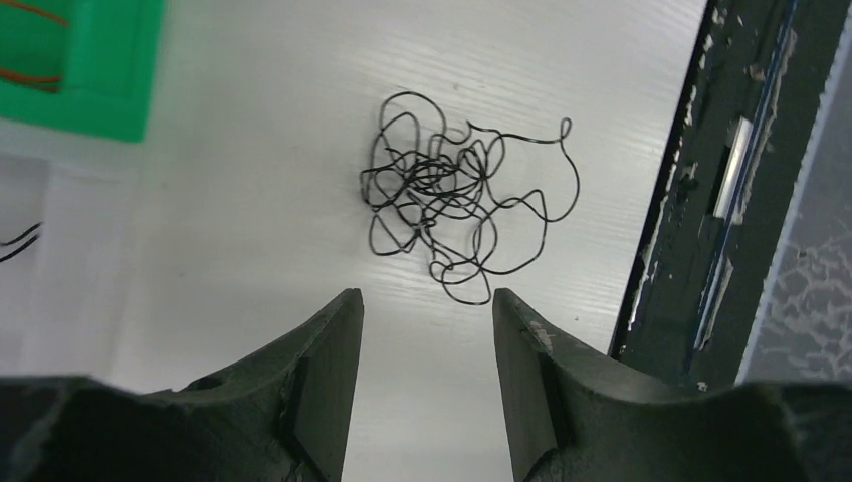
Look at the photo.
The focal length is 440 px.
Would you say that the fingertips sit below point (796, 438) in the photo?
no
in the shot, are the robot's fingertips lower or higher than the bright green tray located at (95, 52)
lower
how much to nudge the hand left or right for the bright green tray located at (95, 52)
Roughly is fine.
5 inches left
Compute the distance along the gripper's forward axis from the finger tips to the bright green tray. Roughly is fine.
around 3 inches
